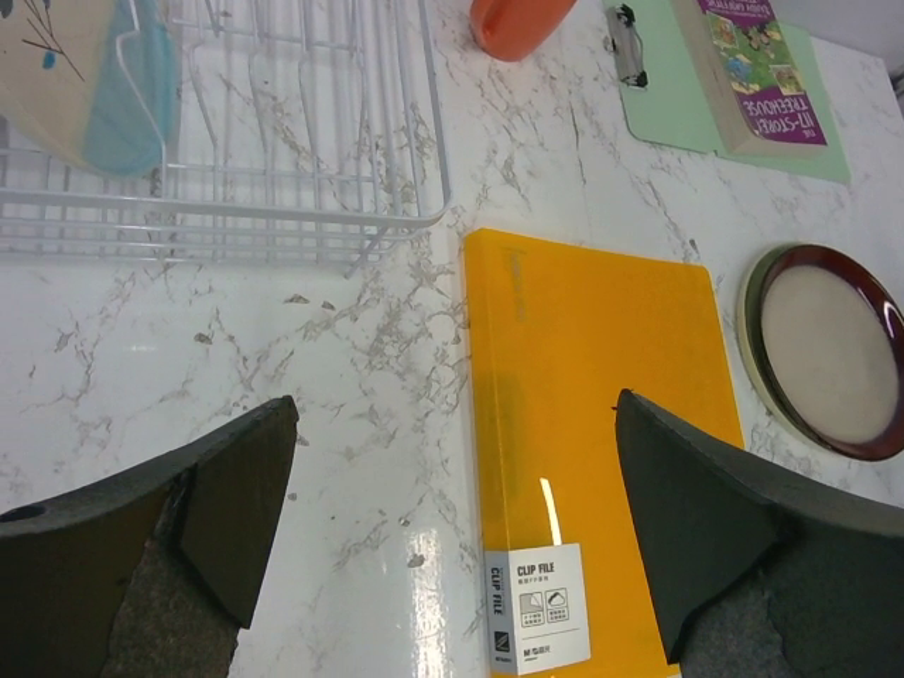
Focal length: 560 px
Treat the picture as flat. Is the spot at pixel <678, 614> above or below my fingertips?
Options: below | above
below
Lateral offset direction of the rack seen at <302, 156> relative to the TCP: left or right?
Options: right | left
left
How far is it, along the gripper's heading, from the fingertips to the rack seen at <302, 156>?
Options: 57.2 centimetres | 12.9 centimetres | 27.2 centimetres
27.2 centimetres
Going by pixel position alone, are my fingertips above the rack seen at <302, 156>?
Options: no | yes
no
